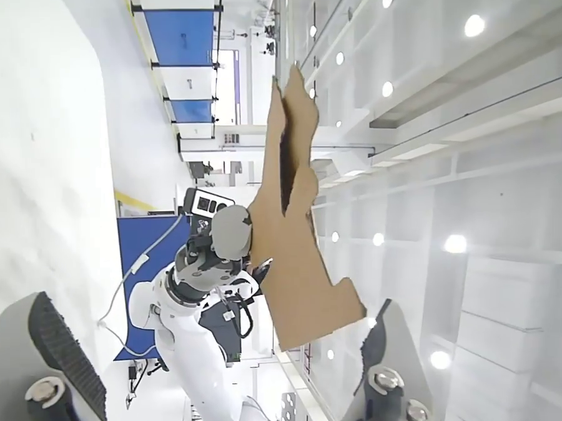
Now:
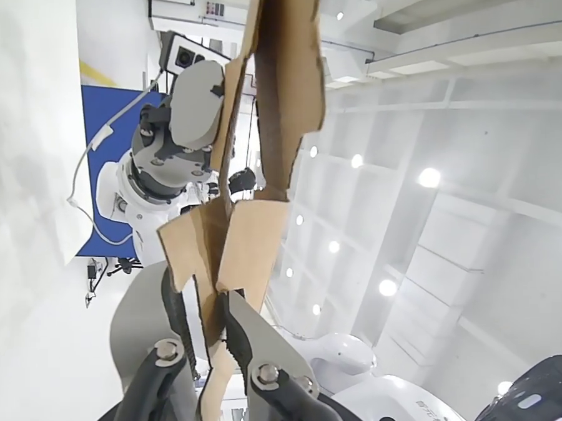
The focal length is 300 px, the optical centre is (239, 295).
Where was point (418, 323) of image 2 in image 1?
[485, 396]
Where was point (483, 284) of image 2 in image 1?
[546, 343]
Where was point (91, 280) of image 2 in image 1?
[132, 381]
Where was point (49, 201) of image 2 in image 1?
[88, 323]
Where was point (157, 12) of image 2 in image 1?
[184, 148]
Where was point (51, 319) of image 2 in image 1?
out of view
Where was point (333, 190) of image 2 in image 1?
[361, 268]
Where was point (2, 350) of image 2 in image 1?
out of view
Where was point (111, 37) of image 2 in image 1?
[149, 172]
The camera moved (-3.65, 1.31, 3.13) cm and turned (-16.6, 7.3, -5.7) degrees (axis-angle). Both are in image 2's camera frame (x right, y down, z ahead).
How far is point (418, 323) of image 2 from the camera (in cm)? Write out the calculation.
Same point in image 1: (485, 396)
Lens distortion: too large to triangulate
Depth ~ 486.2 cm
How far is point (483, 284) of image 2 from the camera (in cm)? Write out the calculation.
Same point in image 1: (546, 343)
Lens distortion: too large to triangulate
Depth ~ 411.9 cm
